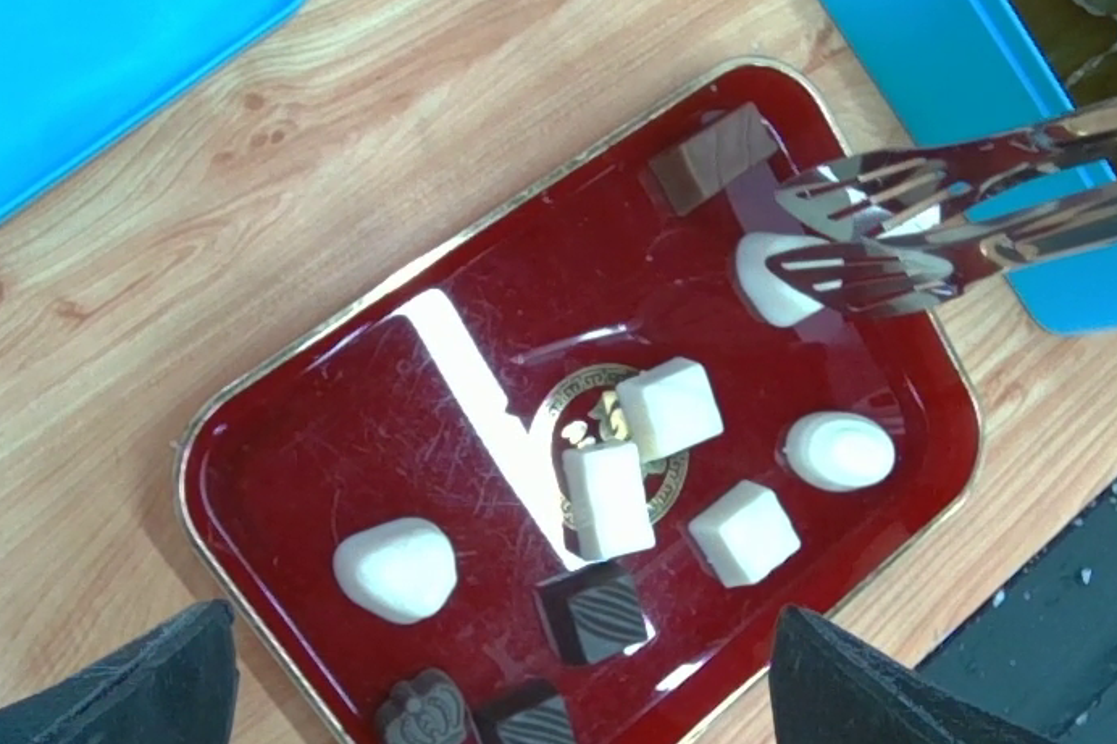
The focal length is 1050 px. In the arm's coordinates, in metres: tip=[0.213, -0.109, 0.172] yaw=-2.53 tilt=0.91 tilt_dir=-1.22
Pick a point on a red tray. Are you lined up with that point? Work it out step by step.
Red tray: pixel (296, 455)
Spot straight below the gripper: (325, 563)
Error right in the picture ~ -0.009 m
Error up in the picture ~ 0.031 m
Picture right, in the arm's axes = (cos(yaw), sin(yaw)) = (cos(-2.53), sin(-2.53)) = (-0.819, -0.574)
Picture up, in the arm's axes = (-sin(yaw), cos(yaw)) = (0.574, -0.819)
Move = error right * picture right + error up * picture up = -0.009 * (-0.819, -0.574) + 0.031 * (0.574, -0.819) = (0.025, -0.020) m
New position = tip + move = (0.213, -0.109) + (0.025, -0.020) = (0.238, -0.129) m
Distance to move = sqrt(0.025**2 + (-0.020)**2) = 0.032 m
Lined up (within 0.02 m)? 0.032 >= 0.02, so no
